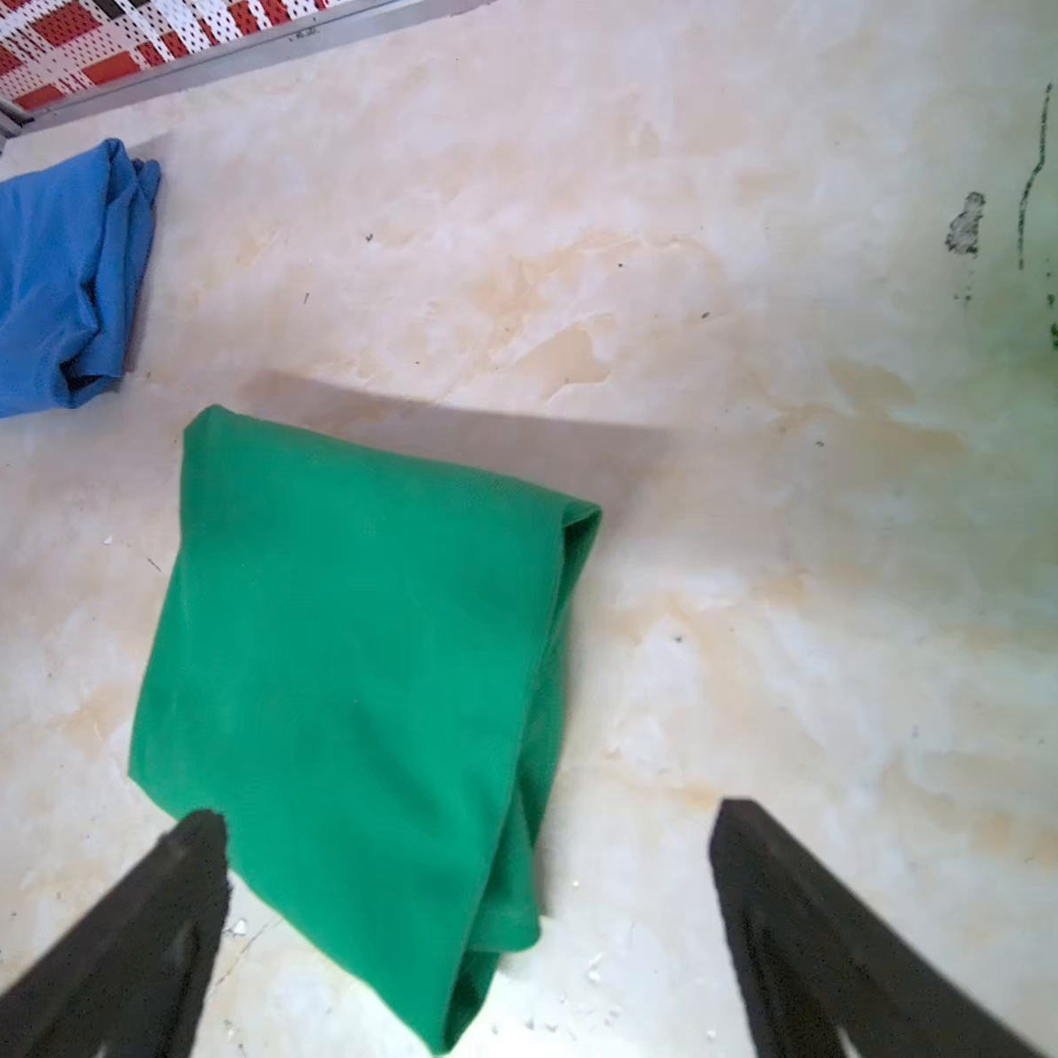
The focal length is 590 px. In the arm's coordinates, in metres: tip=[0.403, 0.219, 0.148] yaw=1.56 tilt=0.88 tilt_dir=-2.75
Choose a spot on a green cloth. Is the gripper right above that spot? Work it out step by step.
Green cloth: pixel (357, 689)
Where the gripper would land: (623, 783)
Gap right in the image ≈ -0.088 m
Gap up in the image ≈ 0.031 m
Image right, in the arm's axes = (cos(yaw), sin(yaw)) = (cos(1.56), sin(1.56)) = (0.011, 1.000)
Image up, in the arm's axes = (-sin(yaw), cos(yaw)) = (-1.000, 0.011)
Move = gap right · image right + gap up · image up = -0.088 · (0.011, 1.000) + 0.031 · (-1.000, 0.011) = (-0.032, -0.088) m
Target = tip + move = (0.403, 0.219) + (-0.032, -0.088) = (0.371, 0.131) m
Distance to move = √((-0.032)² + (-0.088)²) = 0.094 m
Lined up (within 0.02 m)? 0.094 ≥ 0.02, so no
